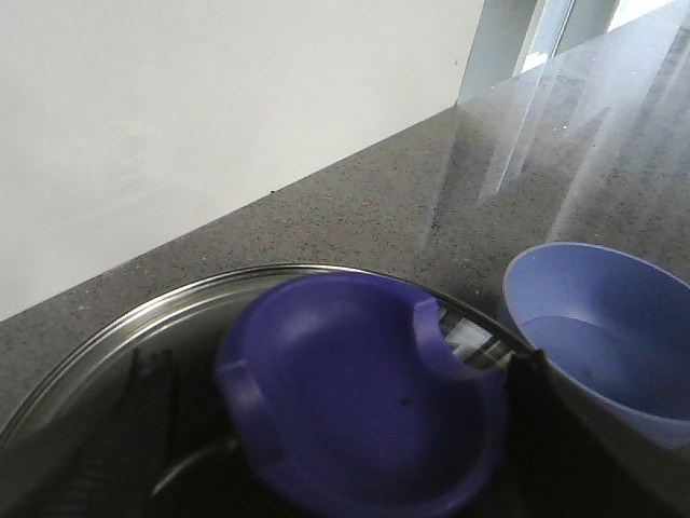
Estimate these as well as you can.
Question: Estimate how far from the lens pixel column 535, row 81 is.
Answer: 87.9 centimetres

Question: How far back from the lens is pixel column 113, row 221?
Answer: 38.1 centimetres

Question: What's the camera's distance to pixel column 84, row 420?
Answer: 8.1 centimetres

Question: What is the distance between pixel column 653, row 46 and pixel column 113, row 221, measured point to point?
Answer: 122.0 centimetres

Question: How far does pixel column 170, row 186 lie from the point of view of this shot?
Answer: 40.8 centimetres

